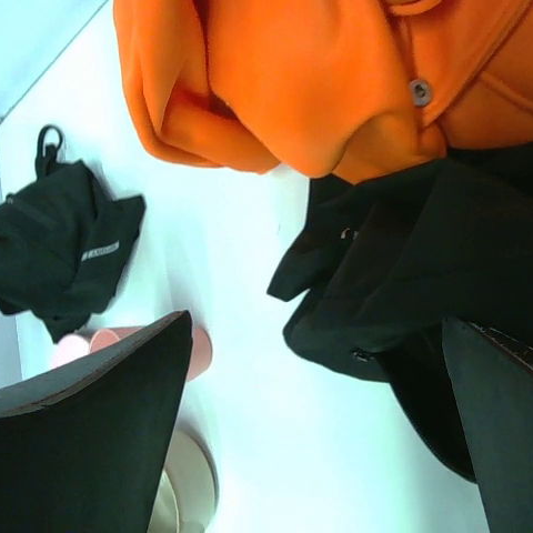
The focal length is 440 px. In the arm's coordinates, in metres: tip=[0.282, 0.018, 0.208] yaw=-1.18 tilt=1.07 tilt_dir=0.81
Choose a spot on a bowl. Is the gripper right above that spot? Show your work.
Bowl: pixel (187, 489)
Where the gripper would land: (483, 301)
Error right in the picture ≈ -0.290 m
Error up in the picture ≈ -0.195 m
Picture right, in the arm's axes = (cos(yaw), sin(yaw)) = (cos(-1.18), sin(-1.18)) = (0.381, -0.925)
Picture up, in the arm's axes = (-sin(yaw), cos(yaw)) = (0.925, 0.381)
Move = error right * picture right + error up * picture up = -0.290 * (0.381, -0.925) + (-0.195) * (0.925, 0.381) = (-0.291, 0.194) m
Goal = tip + move = (0.282, 0.018) + (-0.291, 0.194) = (-0.009, 0.212) m
Distance to move = sqrt((-0.291)^2 + 0.194^2) = 0.350 m
Lined up (within 0.02 m)? 0.350 >= 0.02, so no
